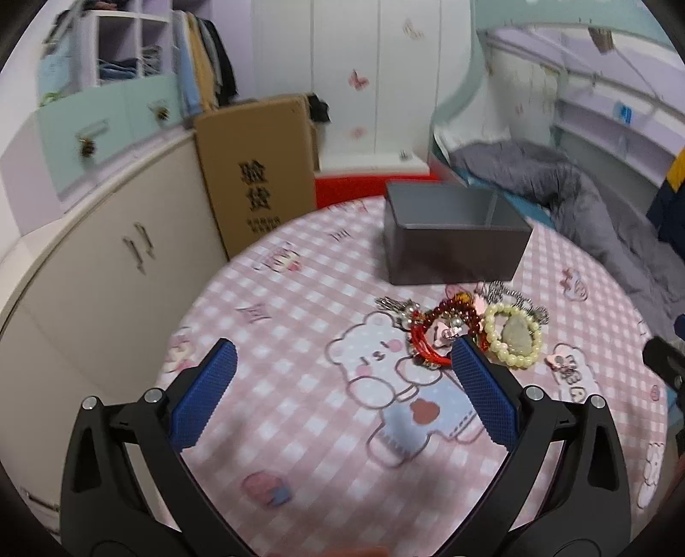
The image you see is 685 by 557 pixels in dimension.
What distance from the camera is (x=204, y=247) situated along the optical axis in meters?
1.001

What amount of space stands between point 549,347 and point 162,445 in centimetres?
27.6

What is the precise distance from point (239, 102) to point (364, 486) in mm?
1669

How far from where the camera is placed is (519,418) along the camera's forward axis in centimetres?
5.7

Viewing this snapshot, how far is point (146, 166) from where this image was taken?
58.7 cm

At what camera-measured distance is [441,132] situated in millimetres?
1472

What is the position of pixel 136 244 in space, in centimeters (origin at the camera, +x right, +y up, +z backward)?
(-57.2, 5.5, -56.1)

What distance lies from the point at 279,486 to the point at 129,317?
64.8 centimetres

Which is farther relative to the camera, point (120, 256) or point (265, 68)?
point (265, 68)

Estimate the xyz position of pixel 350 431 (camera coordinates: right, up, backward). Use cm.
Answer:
(0.4, -11.0, -14.9)

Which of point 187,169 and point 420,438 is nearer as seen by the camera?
point 420,438

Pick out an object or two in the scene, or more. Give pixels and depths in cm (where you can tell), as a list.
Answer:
- grey box (453, 231): 21.2 cm
- red bead bracelet (436, 330)
- cardboard carton (256, 184): 99.7 cm
- pink checked tablecloth (299, 428): 15.1 cm
- pale bead bracelet (513, 338)

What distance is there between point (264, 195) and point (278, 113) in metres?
0.344

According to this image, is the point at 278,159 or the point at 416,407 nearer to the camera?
the point at 416,407

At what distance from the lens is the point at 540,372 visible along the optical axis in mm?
165

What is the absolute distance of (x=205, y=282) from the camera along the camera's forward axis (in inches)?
39.40

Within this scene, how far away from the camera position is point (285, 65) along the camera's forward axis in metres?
1.222

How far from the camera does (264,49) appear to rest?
1131mm
